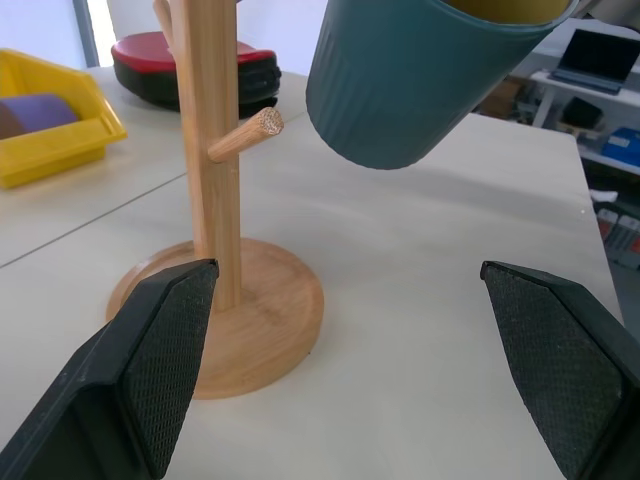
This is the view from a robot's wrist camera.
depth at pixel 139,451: 0.063 meters
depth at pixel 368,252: 0.315 meters
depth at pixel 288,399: 0.206 meters
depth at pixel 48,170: 0.357 meters
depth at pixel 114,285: 0.259 meters
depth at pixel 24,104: 0.376 meters
